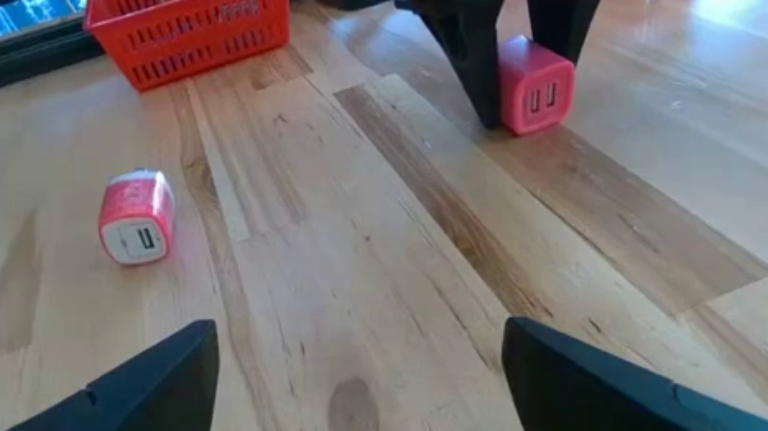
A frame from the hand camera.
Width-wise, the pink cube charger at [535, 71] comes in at 3.3 cm.
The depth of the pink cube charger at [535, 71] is 24.9 cm.
